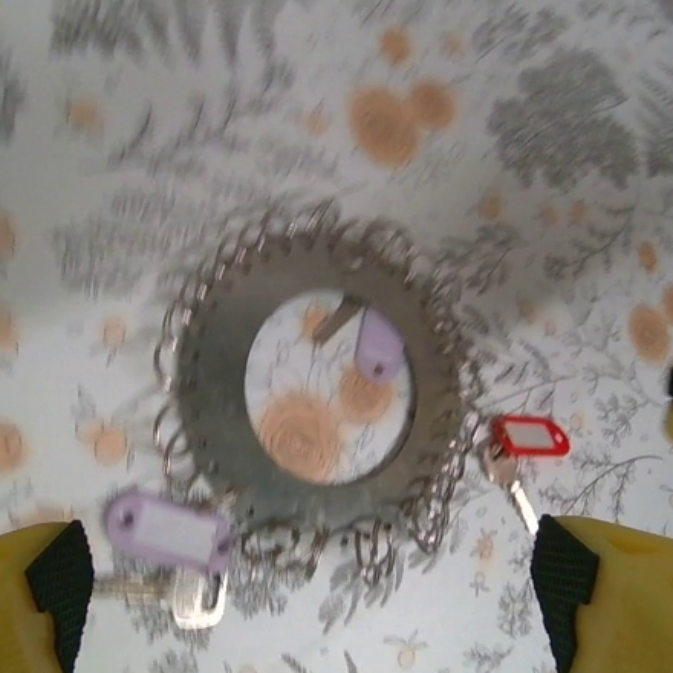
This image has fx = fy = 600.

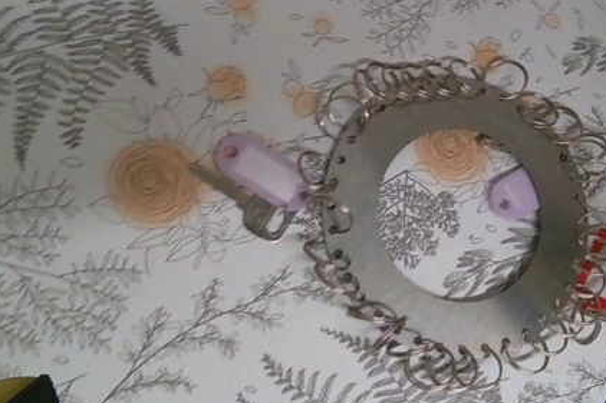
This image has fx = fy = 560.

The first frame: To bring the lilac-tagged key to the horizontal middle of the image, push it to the right.
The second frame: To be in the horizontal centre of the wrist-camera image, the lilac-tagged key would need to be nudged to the left.
